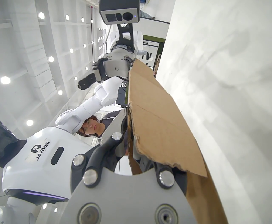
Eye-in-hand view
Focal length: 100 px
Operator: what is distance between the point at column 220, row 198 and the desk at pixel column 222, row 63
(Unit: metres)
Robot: That's roughly 0.282 m.
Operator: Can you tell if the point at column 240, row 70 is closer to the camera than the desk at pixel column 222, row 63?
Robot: Yes.
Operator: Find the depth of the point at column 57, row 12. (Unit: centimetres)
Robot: Somewhere near 367.8 cm.
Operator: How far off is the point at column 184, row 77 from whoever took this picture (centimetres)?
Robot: I'd say 35.8 cm.
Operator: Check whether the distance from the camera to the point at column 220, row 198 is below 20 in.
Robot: Yes.
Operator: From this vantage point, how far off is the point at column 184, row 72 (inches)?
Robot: About 14.2 in.
